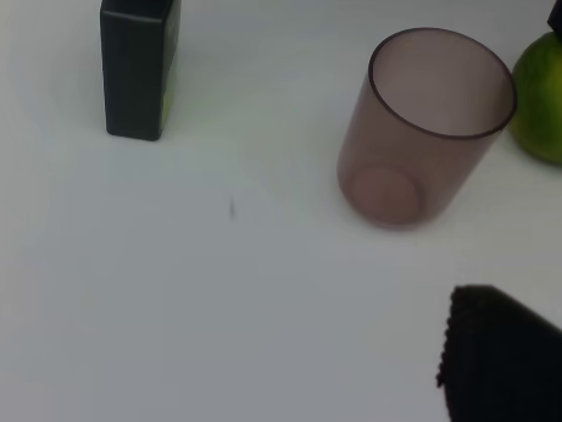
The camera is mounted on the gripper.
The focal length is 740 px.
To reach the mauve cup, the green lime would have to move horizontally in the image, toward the left.
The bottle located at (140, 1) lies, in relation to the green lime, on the left side of it in the image.
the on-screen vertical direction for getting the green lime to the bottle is up
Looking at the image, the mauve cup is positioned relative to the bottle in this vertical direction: down.
